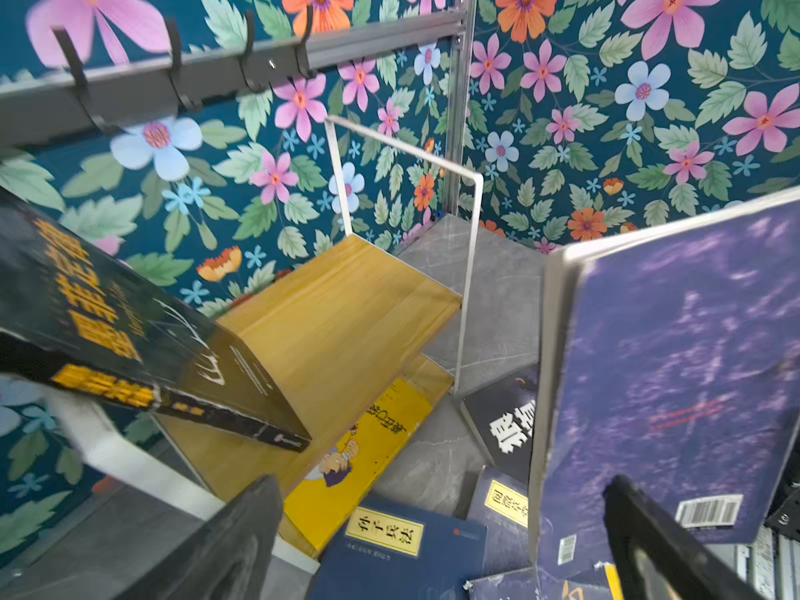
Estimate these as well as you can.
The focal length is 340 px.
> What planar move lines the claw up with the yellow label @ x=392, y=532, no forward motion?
Approximately 67 millimetres to the left and 328 millimetres down.
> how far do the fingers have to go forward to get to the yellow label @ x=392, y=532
Roughly 182 millimetres ahead of the tips.
